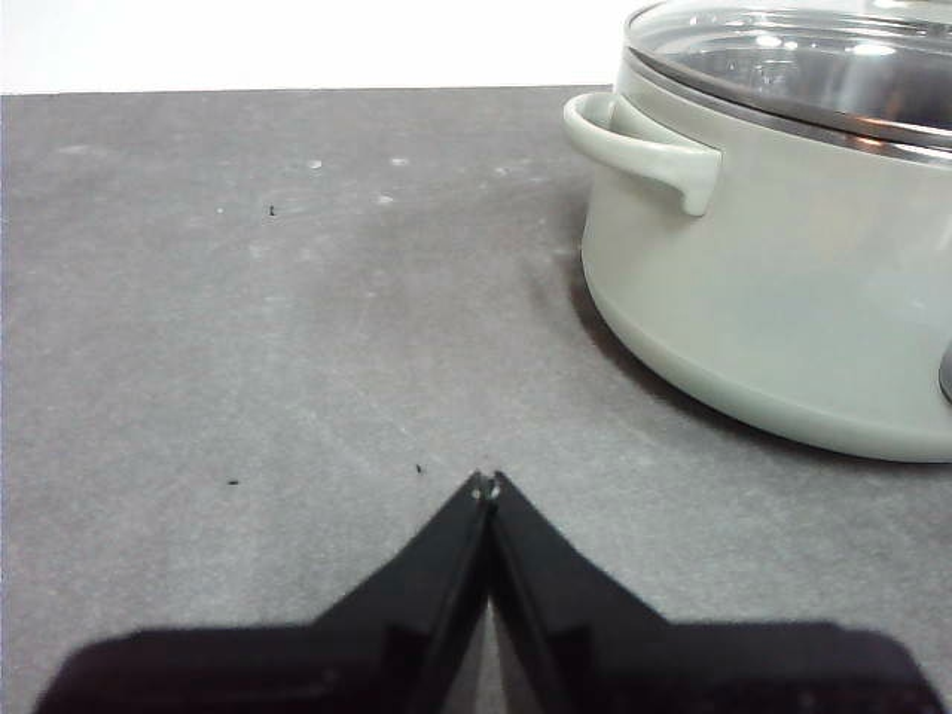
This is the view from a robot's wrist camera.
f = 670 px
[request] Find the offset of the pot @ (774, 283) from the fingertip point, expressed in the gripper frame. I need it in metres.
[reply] 0.101 right / 0.013 up / 0.118 forward
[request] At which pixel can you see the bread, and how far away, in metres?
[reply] not in view
